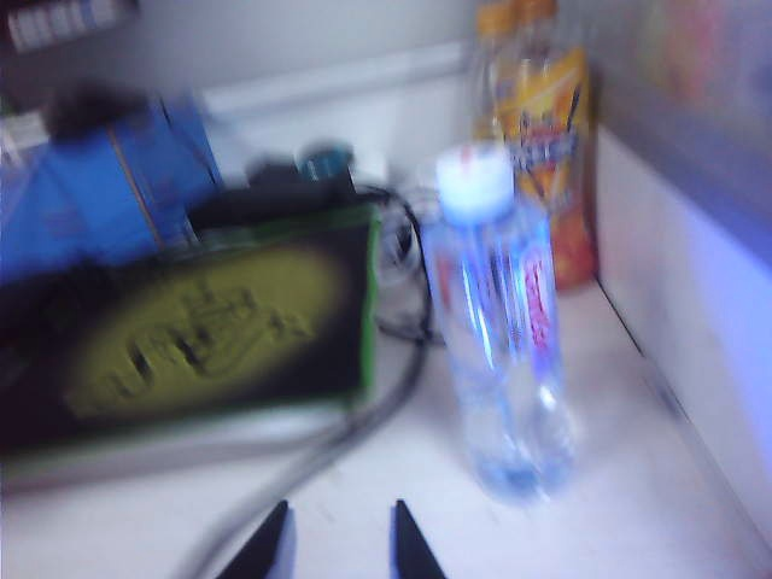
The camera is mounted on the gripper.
Is my end effector aligned on the white cap inside 0.98 in? -> No
How far does the TCP still need to travel forward to reach the level of the white cap? -> 5.8 in
